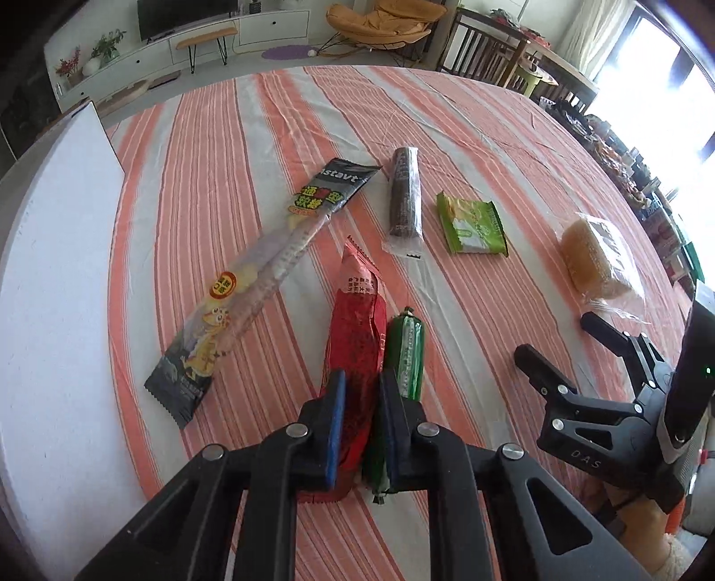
What's the distance to the red snack packet near <358, 331> from the camera position?
(1) 0.024 metres
(2) 0.041 metres
(3) 0.124 metres
(4) 0.071 metres

3

Which one is closer to the lens, the dark bar near <405, 196> or the green sausage stick near <405, 352>, in this image?
(1) the green sausage stick
(2) the dark bar

1

Quick check: how far is pixel <368, 125> from the dark bar near <405, 196>?
(1) 0.070 metres
(2) 0.039 metres
(3) 0.127 metres

3

If you stretched a string from the green cracker packet near <472, 224> straight to the red snack packet near <358, 331>, how long would it be?
(1) 0.072 metres
(2) 0.137 metres

2

What is the distance between the camera and the green cracker packet near <472, 224>?
(1) 0.136 metres
(2) 0.196 metres
(3) 0.284 metres
(4) 0.409 metres

2

